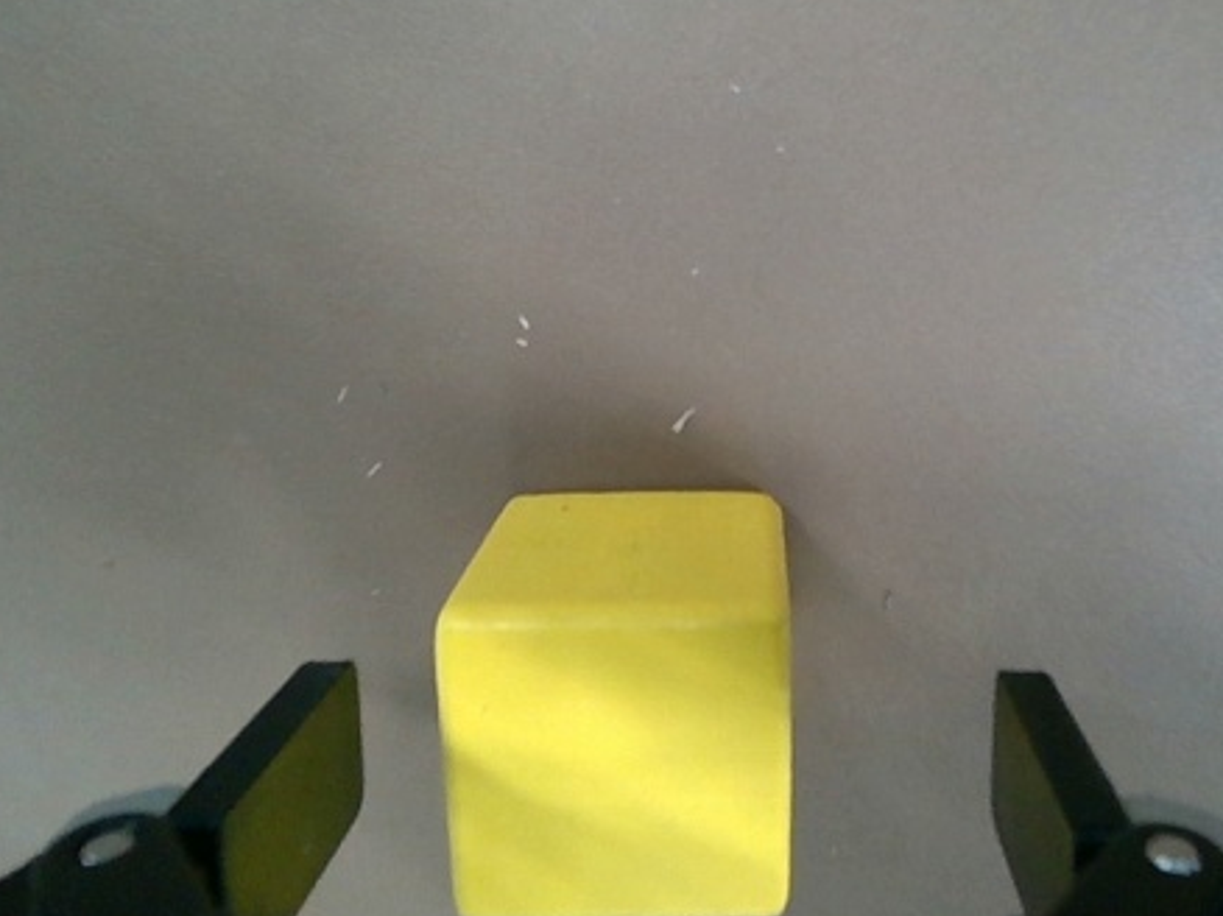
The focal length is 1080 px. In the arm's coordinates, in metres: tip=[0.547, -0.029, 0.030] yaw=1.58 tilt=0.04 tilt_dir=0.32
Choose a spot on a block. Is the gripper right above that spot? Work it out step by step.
Block: pixel (612, 707)
Where the gripper would land: (687, 696)
Gap right in the picture ≈ -0.009 m
Gap up in the picture ≈ 0.007 m
Picture right, in the arm's axes = (cos(yaw), sin(yaw)) = (cos(1.58), sin(1.58)) = (-0.009, 1.000)
Picture up, in the arm's axes = (-sin(yaw), cos(yaw)) = (-1.000, -0.009)
Move = gap right · picture right + gap up · picture up = -0.009 · (-0.009, 1.000) + 0.007 · (-1.000, -0.009) = (-0.007, -0.009) m
Target = tip + move = (0.547, -0.029) + (-0.007, -0.009) = (0.540, -0.038) m
Distance to move = √((-0.007)² + (-0.009)²) = 0.011 m
Lined up (within 0.02 m)? 0.011 < 0.02, so yes
